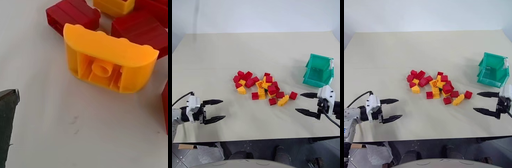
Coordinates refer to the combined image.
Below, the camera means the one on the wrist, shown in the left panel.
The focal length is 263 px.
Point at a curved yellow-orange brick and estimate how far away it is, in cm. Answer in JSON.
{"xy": [108, 60], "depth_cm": 14.9}
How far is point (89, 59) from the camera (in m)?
0.161
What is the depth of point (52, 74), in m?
0.181
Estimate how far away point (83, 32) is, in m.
0.158
